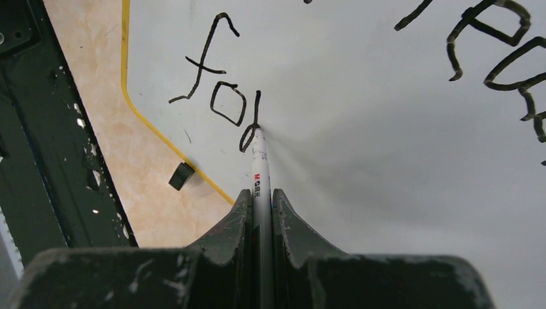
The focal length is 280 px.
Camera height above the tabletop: 28.6cm.
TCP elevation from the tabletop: 13.7cm.
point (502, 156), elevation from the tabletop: 16.3cm.
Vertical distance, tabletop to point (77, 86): 0.0cm.
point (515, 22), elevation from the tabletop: 18.8cm.
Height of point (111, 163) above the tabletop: 0.0cm.
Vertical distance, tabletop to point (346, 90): 14.5cm.
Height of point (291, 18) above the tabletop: 15.1cm.
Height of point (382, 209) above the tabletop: 11.4cm.
